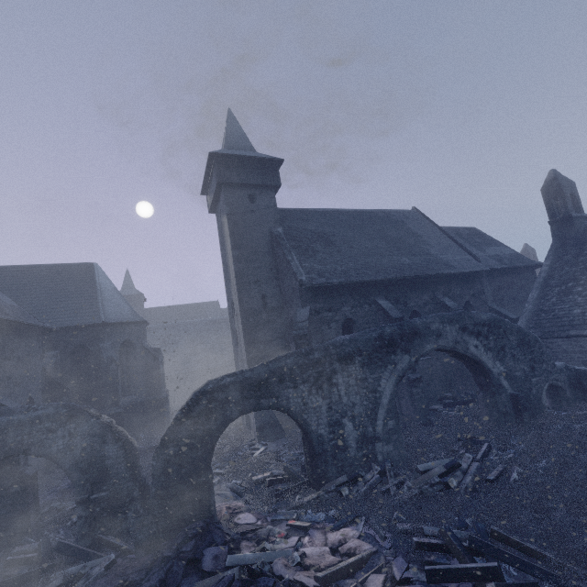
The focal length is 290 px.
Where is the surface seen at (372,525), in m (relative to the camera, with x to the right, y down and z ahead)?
(1.86, 5.44, 6.89)

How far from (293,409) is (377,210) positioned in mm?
17767

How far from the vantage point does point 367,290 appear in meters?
15.5

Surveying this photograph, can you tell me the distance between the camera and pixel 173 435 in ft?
25.8

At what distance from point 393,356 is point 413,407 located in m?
5.04

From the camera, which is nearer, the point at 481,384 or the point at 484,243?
the point at 481,384

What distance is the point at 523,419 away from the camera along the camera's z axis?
11.0 metres

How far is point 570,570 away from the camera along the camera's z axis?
16.8 feet

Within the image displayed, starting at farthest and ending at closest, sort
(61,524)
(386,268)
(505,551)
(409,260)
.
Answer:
(409,260), (386,268), (61,524), (505,551)

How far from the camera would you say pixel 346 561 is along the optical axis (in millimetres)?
5820

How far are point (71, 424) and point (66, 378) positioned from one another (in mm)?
11079

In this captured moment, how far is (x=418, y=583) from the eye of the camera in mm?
5438

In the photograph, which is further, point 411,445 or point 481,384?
point 481,384

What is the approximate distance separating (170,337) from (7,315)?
2531 centimetres

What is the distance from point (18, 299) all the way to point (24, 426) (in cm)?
1377

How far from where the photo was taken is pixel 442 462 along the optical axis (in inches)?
356

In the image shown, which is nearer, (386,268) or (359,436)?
(359,436)

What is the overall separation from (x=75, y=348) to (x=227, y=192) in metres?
12.8

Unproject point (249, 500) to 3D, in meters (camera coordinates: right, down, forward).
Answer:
(-1.35, 6.41, 9.10)

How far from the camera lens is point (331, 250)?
16.7m

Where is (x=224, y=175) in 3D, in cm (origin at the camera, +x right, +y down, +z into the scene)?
(-383, -652, 1623)

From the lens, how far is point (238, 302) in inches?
607

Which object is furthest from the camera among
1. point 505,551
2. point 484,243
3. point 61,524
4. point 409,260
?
point 484,243
